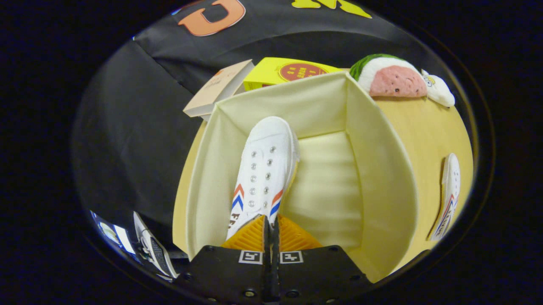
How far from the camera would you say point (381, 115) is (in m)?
0.08

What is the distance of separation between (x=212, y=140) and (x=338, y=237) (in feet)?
0.74

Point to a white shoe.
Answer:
(263, 169)

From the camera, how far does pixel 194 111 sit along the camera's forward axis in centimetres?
31.1

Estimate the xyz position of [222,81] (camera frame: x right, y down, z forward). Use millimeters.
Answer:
(-152, -243, 310)

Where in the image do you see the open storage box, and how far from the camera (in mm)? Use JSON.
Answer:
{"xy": [382, 177], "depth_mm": 101}

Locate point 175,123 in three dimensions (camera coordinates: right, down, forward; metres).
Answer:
(-0.533, -0.202, 0.562)

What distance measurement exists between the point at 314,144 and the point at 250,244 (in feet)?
0.66

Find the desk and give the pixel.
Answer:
(424, 126)

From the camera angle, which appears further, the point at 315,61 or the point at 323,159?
the point at 315,61

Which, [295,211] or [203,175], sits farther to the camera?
[295,211]

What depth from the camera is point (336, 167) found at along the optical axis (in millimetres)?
203

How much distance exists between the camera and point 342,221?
0.16 metres

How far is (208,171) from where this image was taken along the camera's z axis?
134 millimetres

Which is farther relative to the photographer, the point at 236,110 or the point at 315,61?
the point at 315,61

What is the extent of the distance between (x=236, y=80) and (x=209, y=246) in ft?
1.29

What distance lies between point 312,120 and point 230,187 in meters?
0.15

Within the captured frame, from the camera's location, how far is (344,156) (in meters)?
0.21

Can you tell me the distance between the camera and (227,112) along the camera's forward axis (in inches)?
6.75

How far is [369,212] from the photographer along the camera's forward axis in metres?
0.13
